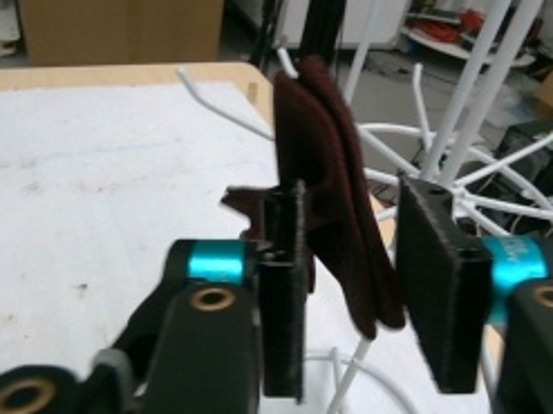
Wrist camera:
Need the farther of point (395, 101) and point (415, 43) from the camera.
Probably point (415, 43).
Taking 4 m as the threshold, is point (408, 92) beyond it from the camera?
no
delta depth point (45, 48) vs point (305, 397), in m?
1.6 m.
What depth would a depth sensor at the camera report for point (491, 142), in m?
Depth: 2.2 m.
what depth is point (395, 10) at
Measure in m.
2.6 m from the camera.
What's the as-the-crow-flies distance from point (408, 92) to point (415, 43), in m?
That's roughly 0.7 m.
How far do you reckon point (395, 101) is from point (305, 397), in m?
Around 2.2 m.
